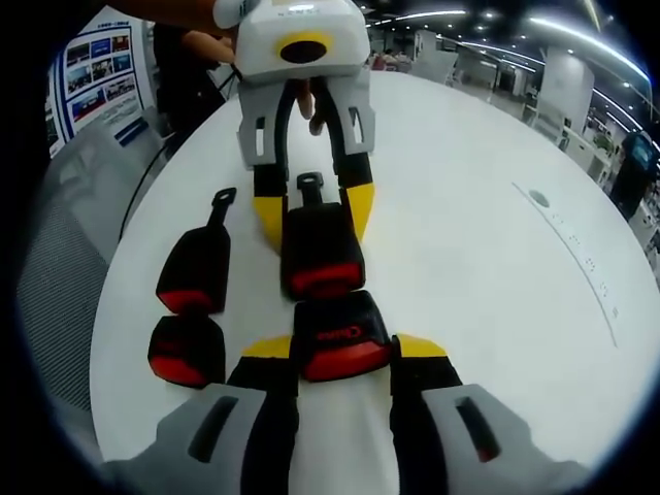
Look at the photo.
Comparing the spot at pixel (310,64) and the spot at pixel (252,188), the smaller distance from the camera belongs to the spot at pixel (310,64).
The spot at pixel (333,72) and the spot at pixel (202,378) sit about 19.6 centimeters from each other.
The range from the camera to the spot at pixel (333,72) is 10.7 centimeters.
